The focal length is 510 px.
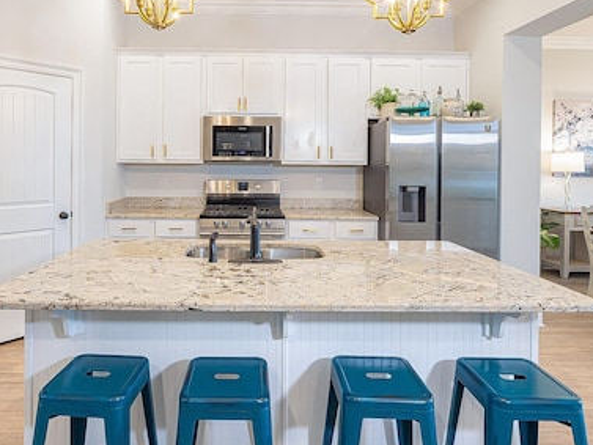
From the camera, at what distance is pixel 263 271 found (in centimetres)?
211

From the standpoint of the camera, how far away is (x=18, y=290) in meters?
1.70

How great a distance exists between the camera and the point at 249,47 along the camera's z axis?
4.87 meters

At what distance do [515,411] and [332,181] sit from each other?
354 cm

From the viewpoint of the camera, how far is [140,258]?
7.51 feet

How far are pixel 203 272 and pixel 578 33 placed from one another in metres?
5.91

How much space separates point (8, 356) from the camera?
3404 millimetres

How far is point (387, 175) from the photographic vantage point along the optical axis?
14.0ft

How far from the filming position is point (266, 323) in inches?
80.3

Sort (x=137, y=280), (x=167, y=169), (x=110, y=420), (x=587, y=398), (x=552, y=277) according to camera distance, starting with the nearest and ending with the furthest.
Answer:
(x=110, y=420) < (x=137, y=280) < (x=587, y=398) < (x=167, y=169) < (x=552, y=277)

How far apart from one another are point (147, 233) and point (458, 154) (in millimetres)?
2667

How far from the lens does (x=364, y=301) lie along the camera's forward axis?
5.64ft

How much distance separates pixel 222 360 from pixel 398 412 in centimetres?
63

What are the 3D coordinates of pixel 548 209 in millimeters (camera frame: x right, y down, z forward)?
(2857, -165, 6165)

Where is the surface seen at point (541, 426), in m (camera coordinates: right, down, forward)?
(1.23, 1.03, 2.83)

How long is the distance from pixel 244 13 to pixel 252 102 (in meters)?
1.00

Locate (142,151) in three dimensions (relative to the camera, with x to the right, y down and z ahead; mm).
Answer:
(-1411, -647, 4531)

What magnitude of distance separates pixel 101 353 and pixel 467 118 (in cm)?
339

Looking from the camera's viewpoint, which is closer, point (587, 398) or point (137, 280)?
point (137, 280)

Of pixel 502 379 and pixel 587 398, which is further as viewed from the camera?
pixel 587 398

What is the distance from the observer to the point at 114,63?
4369mm

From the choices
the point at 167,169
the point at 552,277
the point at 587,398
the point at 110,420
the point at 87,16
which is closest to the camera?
the point at 110,420

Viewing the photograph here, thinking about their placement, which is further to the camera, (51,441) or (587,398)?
(587,398)
